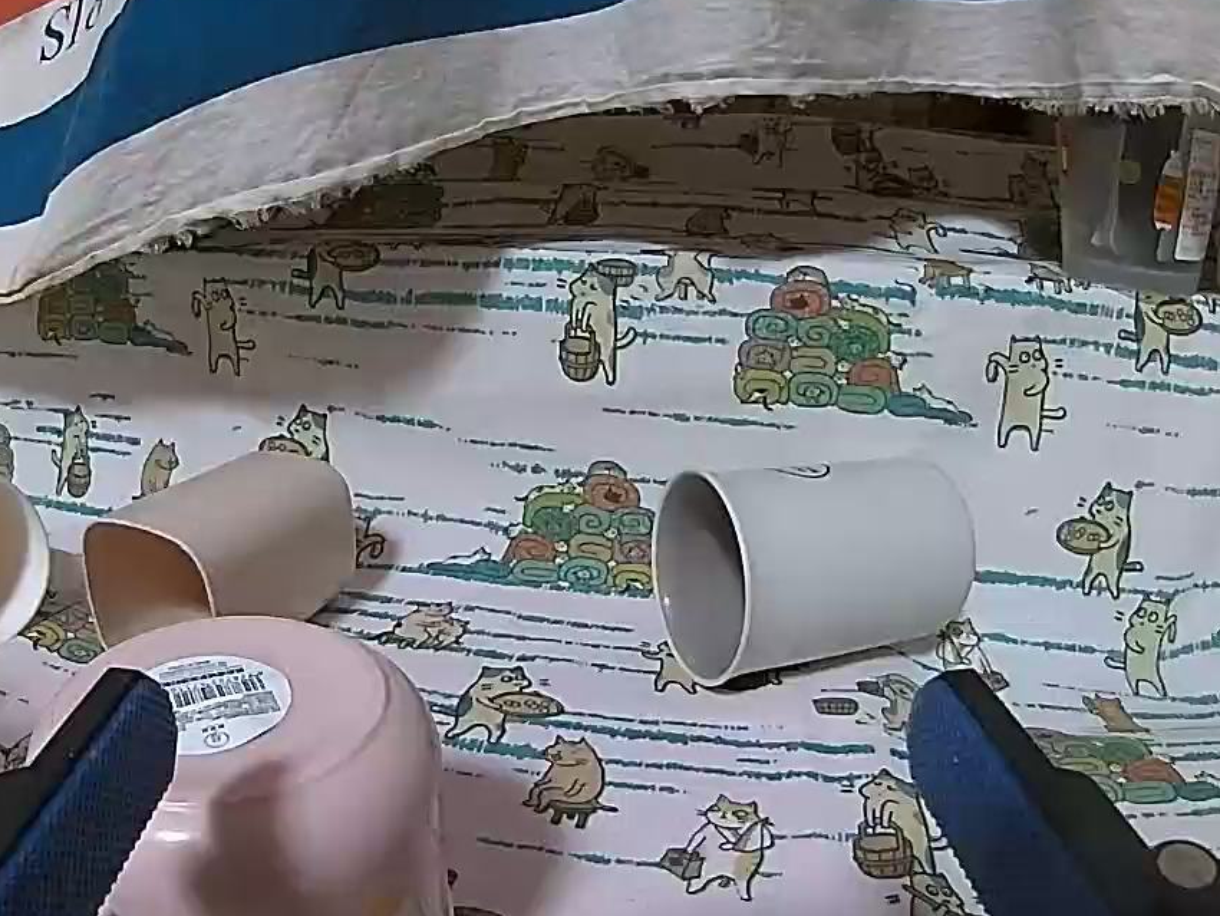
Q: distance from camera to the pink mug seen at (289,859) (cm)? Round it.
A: It's about 13 centimetres away.
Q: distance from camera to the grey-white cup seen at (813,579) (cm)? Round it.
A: It's about 29 centimetres away.
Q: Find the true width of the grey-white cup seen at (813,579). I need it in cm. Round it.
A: Close to 7 centimetres.
